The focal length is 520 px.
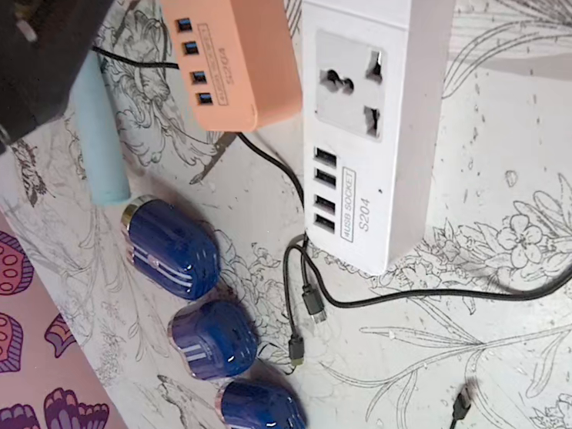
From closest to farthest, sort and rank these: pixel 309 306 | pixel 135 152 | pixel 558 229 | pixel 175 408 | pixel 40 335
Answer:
1. pixel 558 229
2. pixel 309 306
3. pixel 135 152
4. pixel 175 408
5. pixel 40 335

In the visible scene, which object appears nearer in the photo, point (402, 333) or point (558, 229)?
point (558, 229)

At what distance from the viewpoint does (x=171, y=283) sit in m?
0.38

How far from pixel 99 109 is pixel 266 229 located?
0.464 ft

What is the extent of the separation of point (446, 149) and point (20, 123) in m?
0.15

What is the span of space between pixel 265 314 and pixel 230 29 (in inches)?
7.55

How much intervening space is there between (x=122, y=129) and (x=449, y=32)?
0.900 ft

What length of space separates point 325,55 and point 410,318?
136 mm

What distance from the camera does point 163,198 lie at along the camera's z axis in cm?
40.7

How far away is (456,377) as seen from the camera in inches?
10.34

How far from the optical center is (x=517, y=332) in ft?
0.73

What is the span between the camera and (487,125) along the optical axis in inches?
7.86

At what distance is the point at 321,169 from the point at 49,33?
4.10 inches

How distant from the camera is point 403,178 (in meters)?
0.21

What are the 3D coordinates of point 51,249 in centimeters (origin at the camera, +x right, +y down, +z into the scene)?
(-23.8, 3.9, 62.2)

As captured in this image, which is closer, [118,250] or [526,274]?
[526,274]

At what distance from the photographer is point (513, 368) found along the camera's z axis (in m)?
0.23

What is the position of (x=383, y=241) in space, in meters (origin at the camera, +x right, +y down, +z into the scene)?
(0.043, 0.011, 0.221)

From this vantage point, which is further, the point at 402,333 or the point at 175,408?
the point at 175,408

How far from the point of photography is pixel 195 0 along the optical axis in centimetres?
25.1

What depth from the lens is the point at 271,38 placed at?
252mm

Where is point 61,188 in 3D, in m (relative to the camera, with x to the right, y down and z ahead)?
(-0.193, -0.019, 0.531)

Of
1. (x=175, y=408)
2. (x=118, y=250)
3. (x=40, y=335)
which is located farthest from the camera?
(x=40, y=335)
